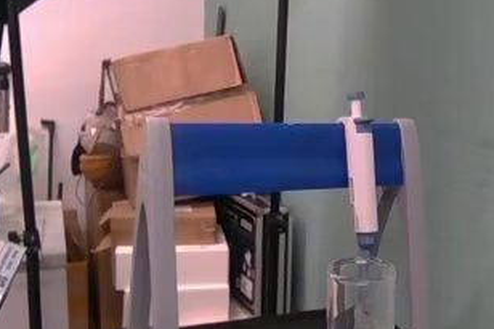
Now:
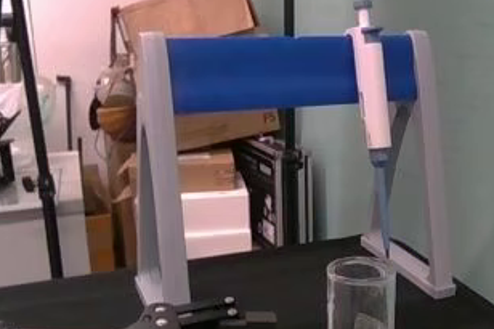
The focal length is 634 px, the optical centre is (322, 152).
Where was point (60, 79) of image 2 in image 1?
[44, 123]
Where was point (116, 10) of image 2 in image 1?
[107, 62]
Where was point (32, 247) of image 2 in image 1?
[12, 301]
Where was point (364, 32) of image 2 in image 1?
[357, 123]
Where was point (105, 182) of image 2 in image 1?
[82, 227]
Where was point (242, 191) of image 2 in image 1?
[223, 246]
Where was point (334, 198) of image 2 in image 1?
[313, 257]
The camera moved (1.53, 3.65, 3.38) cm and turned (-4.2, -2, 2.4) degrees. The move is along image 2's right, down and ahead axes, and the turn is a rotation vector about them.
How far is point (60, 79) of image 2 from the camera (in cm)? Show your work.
In image 1: (44, 123)
Lens distortion: small
Corrected for the turn = (44, 123) rotated by (4.2, 2, -2.4) degrees = (67, 88)
Disparity in y = 88 - 79 = 9 px, too small to triangulate
Depth ≈ 250.4 cm
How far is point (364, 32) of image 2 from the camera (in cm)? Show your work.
In image 1: (357, 123)
Lens distortion: small
Corrected for the turn = (357, 123) rotated by (4.2, 2, -2.4) degrees = (377, 74)
Disparity in y = 74 - 32 = 42 px
Pixels from centre = 74 - 152 = -78 px
Depth = (focal length · move down - pixels from centre · move ahead) / disparity = (634 · 3.65 - (-78) · 3.38) / 42 = (2314.1 - (-263.64)) / 42 = 2577.74 / 42 = 61.4 cm
